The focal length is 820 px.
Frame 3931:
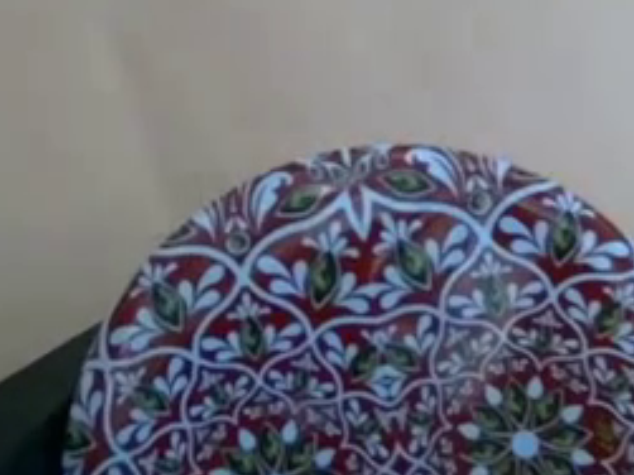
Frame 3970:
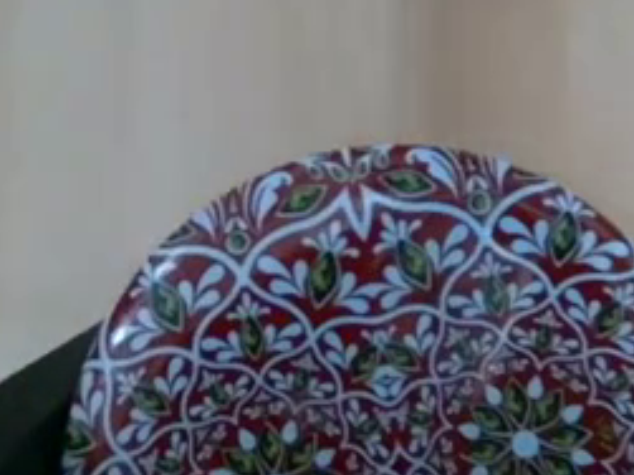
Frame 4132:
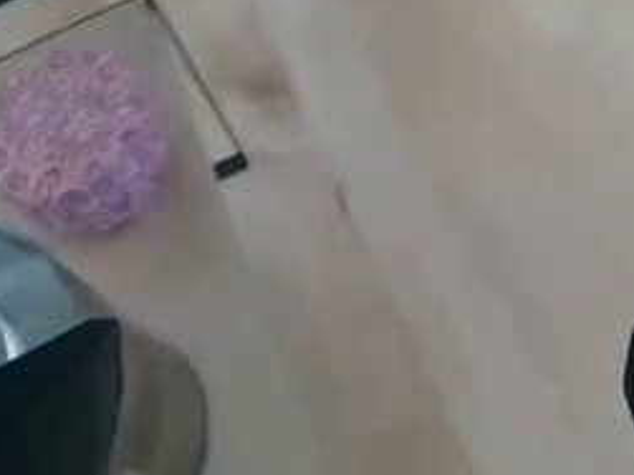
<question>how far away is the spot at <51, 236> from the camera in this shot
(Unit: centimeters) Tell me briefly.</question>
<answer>The depth is 30.1 cm.</answer>
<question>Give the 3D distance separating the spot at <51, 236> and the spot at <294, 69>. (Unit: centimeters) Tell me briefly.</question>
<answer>Just about 23.4 cm.</answer>
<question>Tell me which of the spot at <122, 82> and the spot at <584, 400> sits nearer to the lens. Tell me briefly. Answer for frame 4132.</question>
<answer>The spot at <122, 82> is closer.</answer>
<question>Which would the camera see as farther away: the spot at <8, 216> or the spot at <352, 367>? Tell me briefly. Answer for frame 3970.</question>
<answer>The spot at <8, 216> is deeper.</answer>
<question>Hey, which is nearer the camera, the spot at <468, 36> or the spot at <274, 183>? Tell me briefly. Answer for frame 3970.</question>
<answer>The spot at <274, 183>.</answer>
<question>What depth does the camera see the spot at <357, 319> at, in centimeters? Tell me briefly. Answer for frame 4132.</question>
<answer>About 42.0 cm from the camera.</answer>
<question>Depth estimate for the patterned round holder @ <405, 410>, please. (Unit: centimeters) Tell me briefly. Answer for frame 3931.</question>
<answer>It's roughly 7.2 cm from the lens.</answer>
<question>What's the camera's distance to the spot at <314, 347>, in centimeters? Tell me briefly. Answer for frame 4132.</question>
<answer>Maybe 41.9 cm.</answer>
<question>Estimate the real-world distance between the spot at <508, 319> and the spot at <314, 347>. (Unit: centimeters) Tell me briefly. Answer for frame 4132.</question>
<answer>Just about 9.8 cm.</answer>
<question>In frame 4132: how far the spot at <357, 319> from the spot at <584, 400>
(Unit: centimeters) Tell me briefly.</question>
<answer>They're about 11.5 cm apart.</answer>
